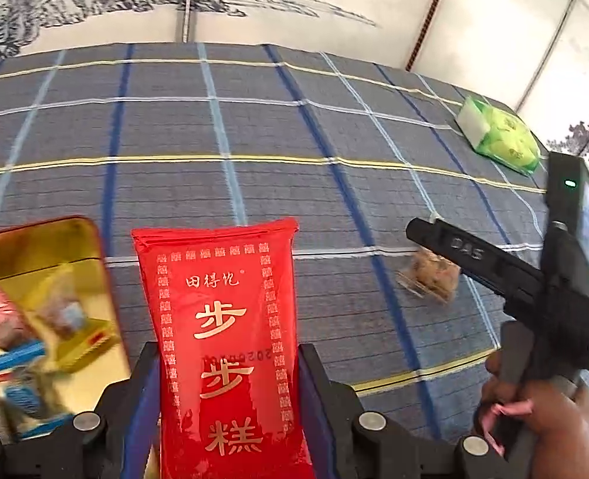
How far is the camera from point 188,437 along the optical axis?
9.4 centimetres

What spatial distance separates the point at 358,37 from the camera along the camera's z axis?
66.8 cm

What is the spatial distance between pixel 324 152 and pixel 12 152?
318 millimetres

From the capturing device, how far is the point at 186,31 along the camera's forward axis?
1.885 ft

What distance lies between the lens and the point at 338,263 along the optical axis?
283 millimetres

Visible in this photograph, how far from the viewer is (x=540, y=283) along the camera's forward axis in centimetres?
16.4

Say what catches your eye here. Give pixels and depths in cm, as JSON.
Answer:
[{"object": "red packet", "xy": [227, 350], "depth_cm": 10.4}]

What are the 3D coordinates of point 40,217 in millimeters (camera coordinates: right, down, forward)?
(-196, -20, 231)

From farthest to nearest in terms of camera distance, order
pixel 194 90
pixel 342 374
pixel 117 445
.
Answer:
pixel 194 90 → pixel 342 374 → pixel 117 445

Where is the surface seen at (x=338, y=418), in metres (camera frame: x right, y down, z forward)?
(0.012, 0.042, 0.078)

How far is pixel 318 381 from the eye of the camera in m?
0.092

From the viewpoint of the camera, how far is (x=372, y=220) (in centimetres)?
32.6

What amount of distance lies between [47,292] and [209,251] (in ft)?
0.465

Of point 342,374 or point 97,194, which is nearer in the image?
point 342,374

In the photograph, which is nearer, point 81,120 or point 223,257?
point 223,257

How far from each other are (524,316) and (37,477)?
0.220 meters

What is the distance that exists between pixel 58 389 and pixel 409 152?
0.427 m

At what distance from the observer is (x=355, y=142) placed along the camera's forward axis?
1.313 feet
